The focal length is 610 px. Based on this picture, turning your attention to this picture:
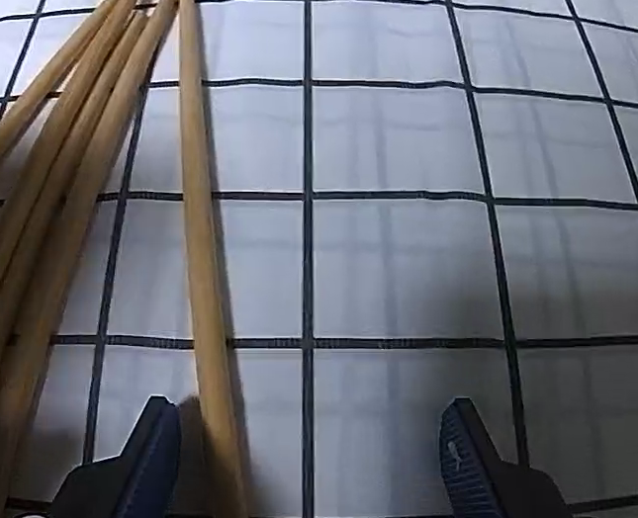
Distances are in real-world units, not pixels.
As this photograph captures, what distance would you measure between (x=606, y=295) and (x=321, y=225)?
74 millimetres

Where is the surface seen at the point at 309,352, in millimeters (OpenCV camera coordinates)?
(-2, 21, 133)

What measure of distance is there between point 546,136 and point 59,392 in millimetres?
145

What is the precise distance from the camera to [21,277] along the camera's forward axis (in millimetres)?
138

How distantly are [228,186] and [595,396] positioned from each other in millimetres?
104

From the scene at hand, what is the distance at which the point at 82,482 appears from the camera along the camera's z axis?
8.6cm

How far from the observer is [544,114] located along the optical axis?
6.62 inches

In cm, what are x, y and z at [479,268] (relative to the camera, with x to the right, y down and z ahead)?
(3.9, 0.2, 14.4)

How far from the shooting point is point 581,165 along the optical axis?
6.31 inches

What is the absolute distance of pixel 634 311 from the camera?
0.139m

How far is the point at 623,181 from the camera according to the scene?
15.8 centimetres

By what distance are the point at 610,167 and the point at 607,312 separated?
0.047 meters

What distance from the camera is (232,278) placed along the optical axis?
14.1 cm

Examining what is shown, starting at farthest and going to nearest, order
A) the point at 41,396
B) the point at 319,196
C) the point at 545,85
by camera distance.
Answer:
the point at 545,85, the point at 319,196, the point at 41,396

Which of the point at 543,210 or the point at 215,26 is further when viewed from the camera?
the point at 215,26

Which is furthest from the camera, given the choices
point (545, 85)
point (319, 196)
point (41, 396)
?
point (545, 85)

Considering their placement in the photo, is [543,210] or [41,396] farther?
[543,210]

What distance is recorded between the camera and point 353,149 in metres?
0.159

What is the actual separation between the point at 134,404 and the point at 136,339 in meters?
0.015

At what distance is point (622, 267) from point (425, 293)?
55 mm

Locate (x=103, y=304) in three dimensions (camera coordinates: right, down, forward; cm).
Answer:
(-5.1, 1.1, 13.7)

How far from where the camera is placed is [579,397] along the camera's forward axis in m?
0.129
